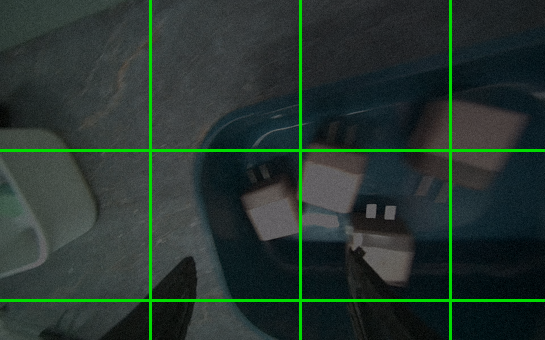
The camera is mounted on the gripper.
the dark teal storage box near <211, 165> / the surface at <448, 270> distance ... 8.0 inches
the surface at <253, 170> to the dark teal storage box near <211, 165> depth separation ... 1.7 inches
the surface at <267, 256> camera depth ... 7.7 inches
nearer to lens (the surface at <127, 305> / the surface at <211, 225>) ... the surface at <211, 225>
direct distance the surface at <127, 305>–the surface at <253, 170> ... 12.6 inches
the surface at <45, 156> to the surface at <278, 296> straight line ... 12.5 inches
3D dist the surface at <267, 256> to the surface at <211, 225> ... 3.3 inches
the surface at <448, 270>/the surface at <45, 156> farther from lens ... the surface at <45, 156>
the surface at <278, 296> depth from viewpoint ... 6.7 inches
